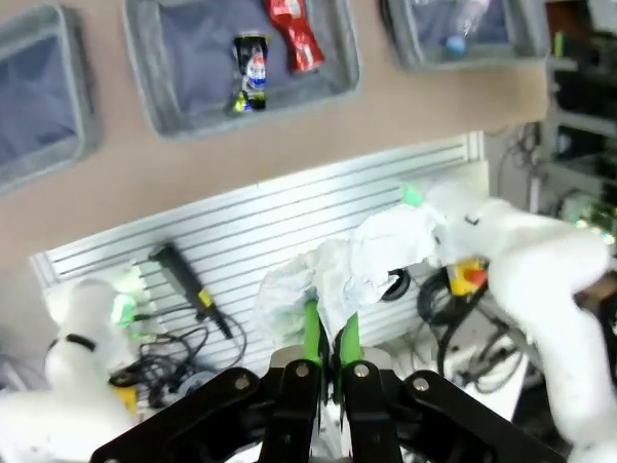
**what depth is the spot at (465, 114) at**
Somewhere near 60.8 centimetres.

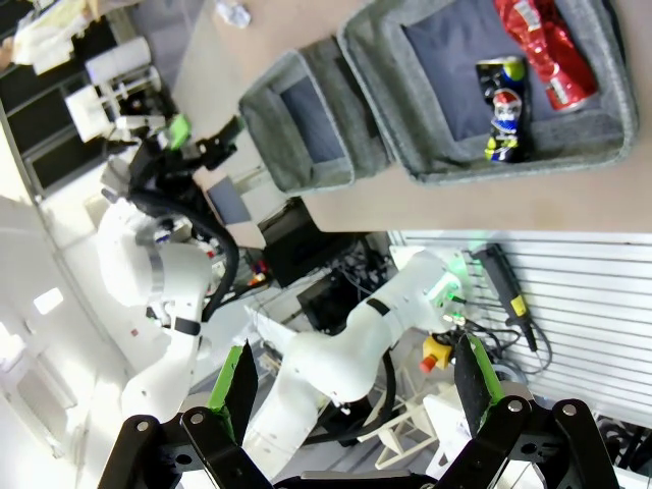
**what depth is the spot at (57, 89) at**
Somewhere near 458.7 centimetres.

